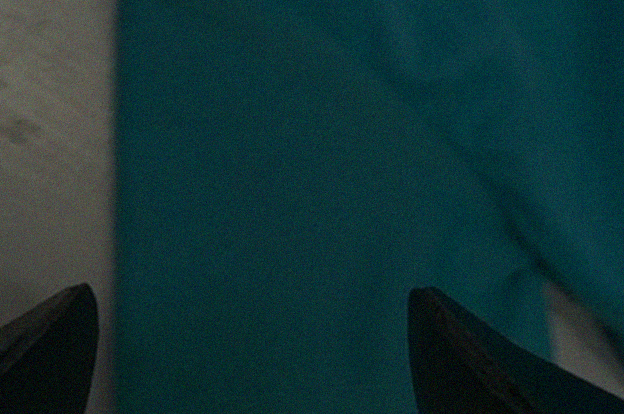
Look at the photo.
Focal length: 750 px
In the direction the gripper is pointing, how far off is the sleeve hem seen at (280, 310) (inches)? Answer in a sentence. For the fingertips to be even with the sleeve hem seen at (280, 310), the arm must advance 1.4 inches.
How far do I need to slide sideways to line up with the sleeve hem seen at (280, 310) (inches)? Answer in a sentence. The lateral move that lines the hand up with the sleeve hem seen at (280, 310) is 0.2 inches to the right.
